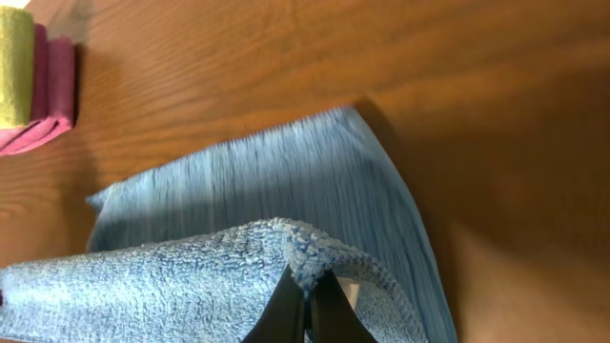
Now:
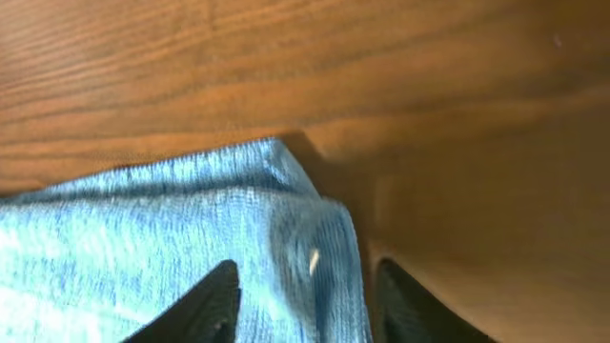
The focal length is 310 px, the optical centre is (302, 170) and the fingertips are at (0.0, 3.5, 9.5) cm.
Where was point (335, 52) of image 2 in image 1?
[404, 23]
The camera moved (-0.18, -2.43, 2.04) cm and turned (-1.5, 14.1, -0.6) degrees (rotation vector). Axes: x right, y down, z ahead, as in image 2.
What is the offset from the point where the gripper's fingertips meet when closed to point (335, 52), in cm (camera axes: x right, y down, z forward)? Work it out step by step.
In image 1: (404, 23)
Lens distortion: small
With the camera's turn undone = (404, 23) rotated by (1.5, -14.1, 0.6) degrees = (327, 21)
Disparity in y = 21 - 52 = -31 px
Pixels from centre = 21 - 170 = -149 px
Depth = (focal length * move down - pixels from centre * move ahead) / disparity = (310 * (-2.43) - (-149) * 2.04) / (-31) = (-753.3 - (-303.96)) / (-31) = -449.34 / (-31) = 14.5 cm
Right of the camera = (x - centre x) * depth / focal length = (335 - 302) * 14.5 / 310 = 1.5 cm
Down from the camera = (y - centre y) * depth / focal length = (52 - 170) * 14.5 / 310 = -5.5 cm
From the fingertips = (right, down, depth) - fingertips = (1.5, -5.5, 14.5) - (0.0, 3.5, 9.5) = (1.5, -9.0, 5.0) cm
Between the fingers? no
